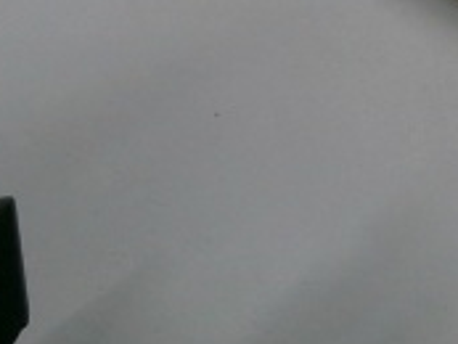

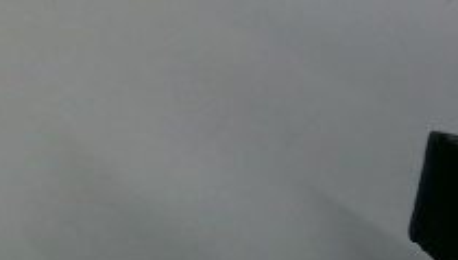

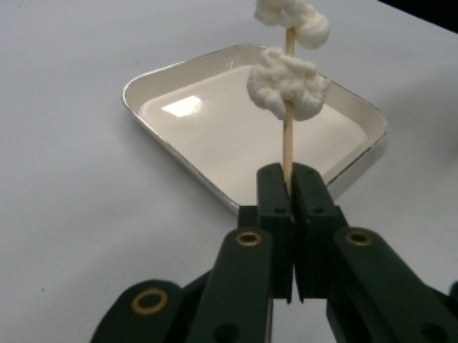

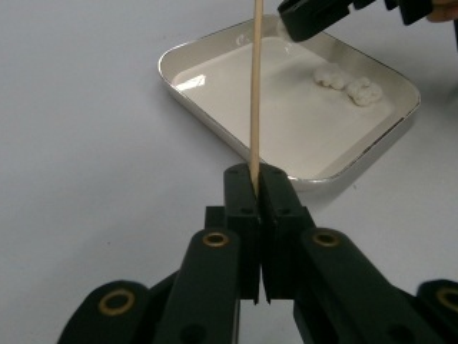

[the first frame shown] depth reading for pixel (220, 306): 11.9 cm
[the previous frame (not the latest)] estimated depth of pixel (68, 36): 28.9 cm
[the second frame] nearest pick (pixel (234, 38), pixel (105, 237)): pixel (105, 237)
